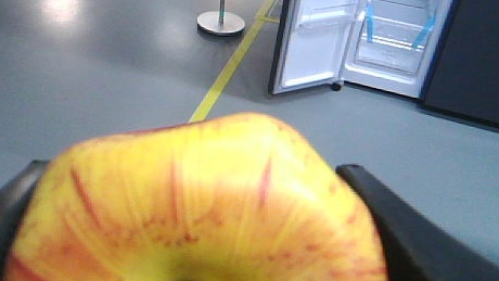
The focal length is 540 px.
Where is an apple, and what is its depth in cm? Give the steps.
Location: (208, 231)
Opposite edges: (18, 229), (375, 229)
Span in pixels = 375 - 18 = 357 px
Physical span ~ 5.9 cm
Depth = focal length * physical span / span in pixels = 540 * 5.9 / 357 = 8.9 cm
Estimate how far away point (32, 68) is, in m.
2.480
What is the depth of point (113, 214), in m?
0.085
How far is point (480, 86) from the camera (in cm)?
227.3
